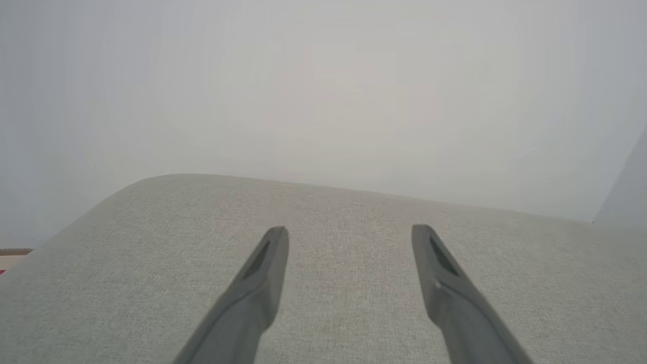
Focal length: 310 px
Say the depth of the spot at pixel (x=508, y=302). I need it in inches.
10.4 inches
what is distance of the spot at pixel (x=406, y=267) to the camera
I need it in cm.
30.0 centimetres
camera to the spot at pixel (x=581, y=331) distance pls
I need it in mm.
241 millimetres
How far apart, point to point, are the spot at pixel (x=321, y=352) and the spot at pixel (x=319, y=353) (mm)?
2 millimetres
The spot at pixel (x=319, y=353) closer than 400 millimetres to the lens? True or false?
True
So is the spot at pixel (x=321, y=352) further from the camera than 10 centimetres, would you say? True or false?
True
